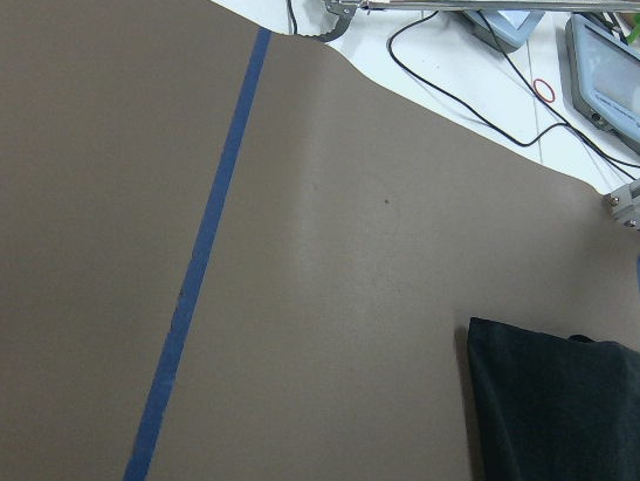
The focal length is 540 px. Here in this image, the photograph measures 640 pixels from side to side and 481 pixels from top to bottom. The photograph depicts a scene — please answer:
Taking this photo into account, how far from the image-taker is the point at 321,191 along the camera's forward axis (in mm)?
378

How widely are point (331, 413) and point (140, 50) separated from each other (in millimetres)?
263

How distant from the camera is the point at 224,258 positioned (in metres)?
0.322

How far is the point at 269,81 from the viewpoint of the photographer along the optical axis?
40.2 cm

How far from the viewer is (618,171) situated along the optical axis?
785mm

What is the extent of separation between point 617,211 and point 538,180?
0.287 ft

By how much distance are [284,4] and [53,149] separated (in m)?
0.393

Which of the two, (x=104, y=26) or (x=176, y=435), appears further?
(x=104, y=26)

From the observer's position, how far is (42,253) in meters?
0.277

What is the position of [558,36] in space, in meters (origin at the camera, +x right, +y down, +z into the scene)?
(0.391, -0.333, 0.891)

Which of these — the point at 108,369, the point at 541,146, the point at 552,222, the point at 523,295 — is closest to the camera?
the point at 108,369

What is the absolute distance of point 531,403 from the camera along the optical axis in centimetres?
37.3

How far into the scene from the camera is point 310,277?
0.344 metres

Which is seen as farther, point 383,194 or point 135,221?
point 383,194

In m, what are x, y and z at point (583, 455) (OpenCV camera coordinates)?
(0.181, 0.148, 0.373)

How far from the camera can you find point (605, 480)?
14.69 inches

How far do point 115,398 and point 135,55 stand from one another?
22.1cm

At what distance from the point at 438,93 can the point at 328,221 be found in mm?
376

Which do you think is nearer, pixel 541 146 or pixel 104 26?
pixel 104 26

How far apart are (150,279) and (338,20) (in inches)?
16.95

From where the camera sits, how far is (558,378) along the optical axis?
0.395 m

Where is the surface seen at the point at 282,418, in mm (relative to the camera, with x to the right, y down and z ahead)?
(-20, 97, 295)

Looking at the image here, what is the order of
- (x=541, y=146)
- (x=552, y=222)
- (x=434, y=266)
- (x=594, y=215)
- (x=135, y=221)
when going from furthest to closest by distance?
(x=541, y=146)
(x=594, y=215)
(x=552, y=222)
(x=434, y=266)
(x=135, y=221)
